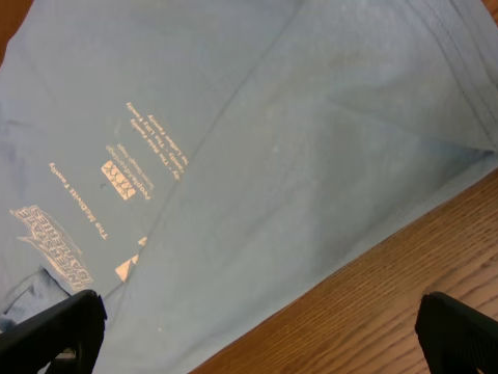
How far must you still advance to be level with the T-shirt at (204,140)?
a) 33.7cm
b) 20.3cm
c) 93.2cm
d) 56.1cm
b)
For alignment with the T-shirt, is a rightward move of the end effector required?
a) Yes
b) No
b)
